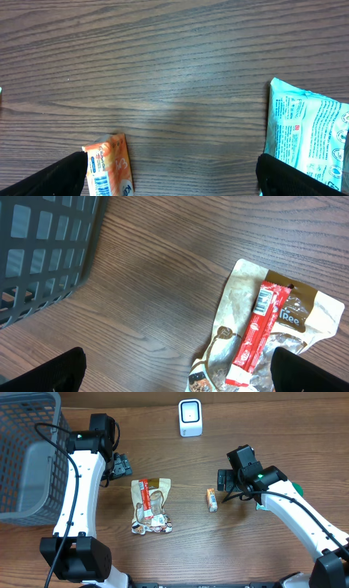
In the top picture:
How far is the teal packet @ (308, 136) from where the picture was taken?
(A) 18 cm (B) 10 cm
A
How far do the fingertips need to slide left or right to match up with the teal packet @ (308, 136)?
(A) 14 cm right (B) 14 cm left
A
